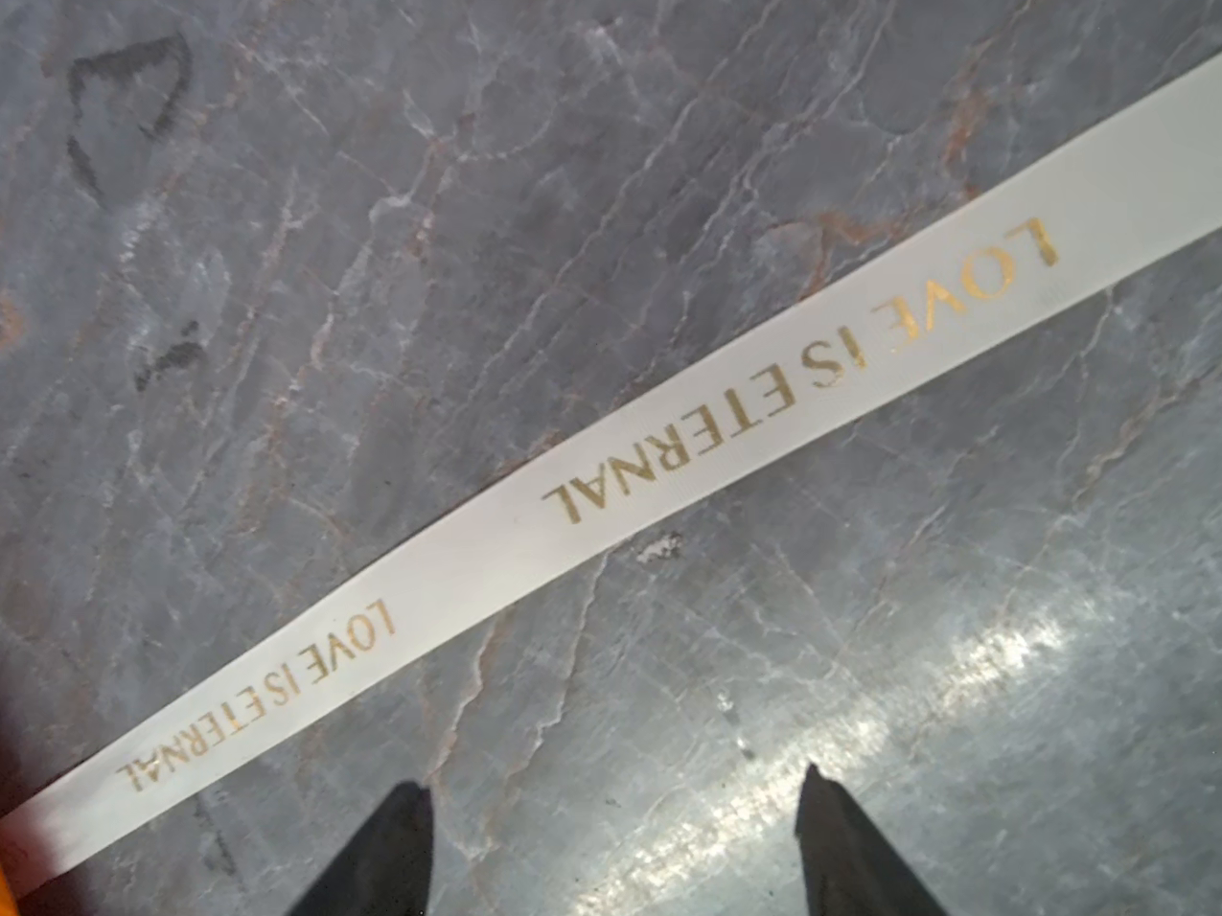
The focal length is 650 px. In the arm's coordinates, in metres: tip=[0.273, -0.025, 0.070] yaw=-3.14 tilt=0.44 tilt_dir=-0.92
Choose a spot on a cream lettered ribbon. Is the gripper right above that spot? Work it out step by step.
Cream lettered ribbon: at (794, 364)
Where the gripper would land: (678, 648)
Error right in the picture: about 0.024 m
Error up in the picture: about 0.061 m
Picture right, in the arm's axes = (cos(yaw), sin(yaw)) = (cos(-3.14), sin(-3.14)) = (-1.000, -0.002)
Picture up, in the arm's axes = (-sin(yaw), cos(yaw)) = (0.002, -1.000)
Move = error right * picture right + error up * picture up = 0.024 * (-1.000, -0.002) + 0.061 * (0.002, -1.000) = (-0.024, -0.061) m
Target = tip + move = (0.273, -0.025) + (-0.024, -0.061) = (0.249, -0.086) m
Length of the move = sqrt((-0.024)^2 + (-0.061)^2) = 0.066 m
Lined up (within 0.02 m)? 0.066 >= 0.02, so no
